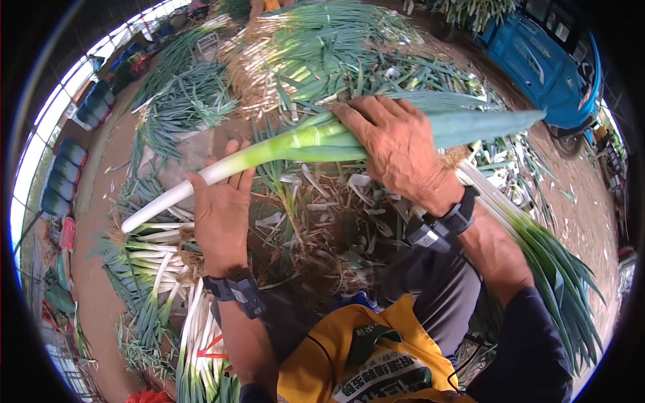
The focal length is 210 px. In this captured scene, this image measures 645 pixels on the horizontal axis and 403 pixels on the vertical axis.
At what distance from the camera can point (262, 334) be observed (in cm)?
26.7

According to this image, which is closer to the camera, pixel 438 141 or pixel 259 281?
pixel 438 141

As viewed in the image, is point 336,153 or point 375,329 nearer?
point 336,153

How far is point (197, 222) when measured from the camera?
227mm

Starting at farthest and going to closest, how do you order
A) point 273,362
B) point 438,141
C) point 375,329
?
point 375,329 → point 273,362 → point 438,141

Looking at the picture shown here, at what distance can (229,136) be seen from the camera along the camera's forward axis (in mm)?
1103

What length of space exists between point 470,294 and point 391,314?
217 mm

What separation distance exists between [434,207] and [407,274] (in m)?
0.445

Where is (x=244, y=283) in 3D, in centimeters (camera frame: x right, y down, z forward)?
(-9.6, 9.6, 21.8)

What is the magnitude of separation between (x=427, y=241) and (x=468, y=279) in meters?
0.213

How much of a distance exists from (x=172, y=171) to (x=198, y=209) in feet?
4.034

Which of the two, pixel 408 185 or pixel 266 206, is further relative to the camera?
pixel 266 206

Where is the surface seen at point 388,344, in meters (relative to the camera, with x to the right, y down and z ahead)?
(0.138, 0.313, 0.364)

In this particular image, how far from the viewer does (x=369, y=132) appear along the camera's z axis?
203 millimetres

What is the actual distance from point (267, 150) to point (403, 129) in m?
0.158

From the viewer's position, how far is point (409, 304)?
1.437 feet

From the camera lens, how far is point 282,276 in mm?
795

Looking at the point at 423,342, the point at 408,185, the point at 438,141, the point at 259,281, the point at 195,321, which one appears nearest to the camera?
the point at 408,185

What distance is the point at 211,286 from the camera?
0.801 ft

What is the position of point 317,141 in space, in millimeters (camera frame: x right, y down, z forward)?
(-10, -73, 241)

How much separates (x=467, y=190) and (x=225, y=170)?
1.000ft

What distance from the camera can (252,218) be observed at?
91.9 cm

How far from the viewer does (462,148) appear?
573 mm
